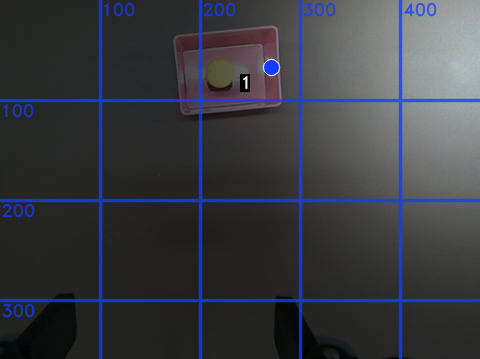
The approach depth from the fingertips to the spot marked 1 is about thirty-seven centimetres.
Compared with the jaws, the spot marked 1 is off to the right.
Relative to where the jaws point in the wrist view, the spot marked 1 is nineteen centimetres up.
